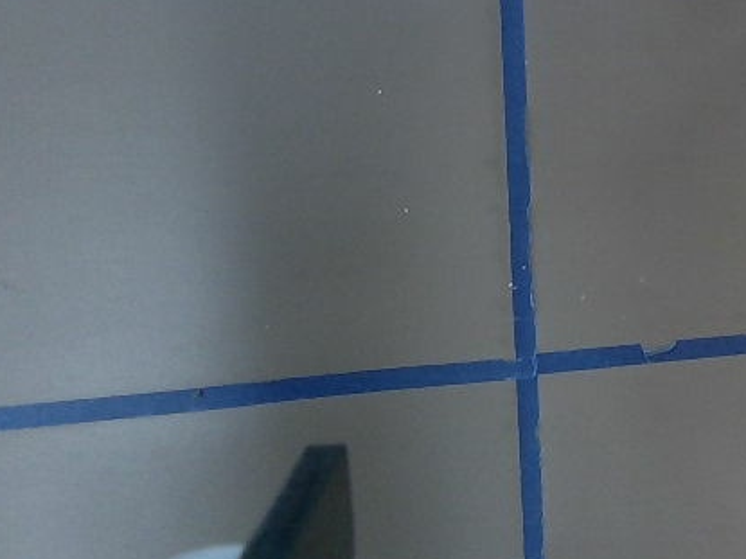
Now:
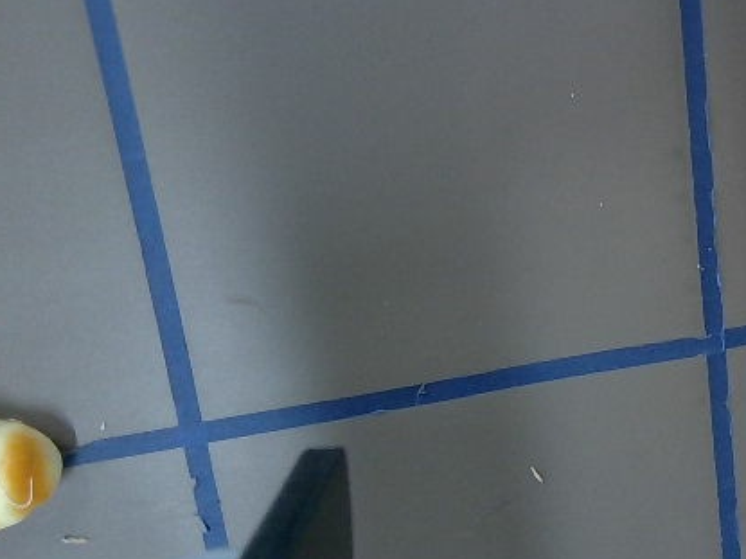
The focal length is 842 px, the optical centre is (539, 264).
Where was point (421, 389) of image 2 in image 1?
[198, 393]
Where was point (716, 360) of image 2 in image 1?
[526, 385]
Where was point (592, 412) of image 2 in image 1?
[388, 432]
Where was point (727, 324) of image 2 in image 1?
[539, 348]
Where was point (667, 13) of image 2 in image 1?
[487, 15]
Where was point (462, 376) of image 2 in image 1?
[246, 383]
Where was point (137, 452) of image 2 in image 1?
out of view
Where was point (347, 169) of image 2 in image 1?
[127, 150]
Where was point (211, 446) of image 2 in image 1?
out of view
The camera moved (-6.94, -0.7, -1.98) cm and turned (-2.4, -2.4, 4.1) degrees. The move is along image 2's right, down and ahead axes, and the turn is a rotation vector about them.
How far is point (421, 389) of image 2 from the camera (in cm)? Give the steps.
Match in image 1: (198, 393)
Lens distortion: small
With the camera's turn undone = (198, 393) rotated by (2.4, 2.4, -4.1) degrees = (249, 378)
Shift in x = 249 − 421 = -172 px
Pixels from centre = 249 − 539 = -290 px
Depth = (focal length × move right − pixels from centre × move ahead) ÷ shift = (842 × (-6.94) − (-290) × (-1.98)) ÷ (-172) = (-5843.48 − 574.2) ÷ (-172) = -6417.68 ÷ (-172) = 37.3 cm
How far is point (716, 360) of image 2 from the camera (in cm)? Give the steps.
Match in image 1: (526, 385)
Lens distortion: small
With the camera's turn undone = (526, 385) rotated by (2.4, 2.4, -4.1) degrees = (569, 349)
Shift in x = 569 − 716 = -147 px
Pixels from centre = 569 − 539 = 30 px
Depth = (focal length × move right − pixels from centre × move ahead) ÷ shift = (842 × (-6.94) − 30 × (-1.98)) ÷ (-147) = (-5843.48 − (-59.4)) ÷ (-147) = -5784.08 ÷ (-147) = 39.3 cm
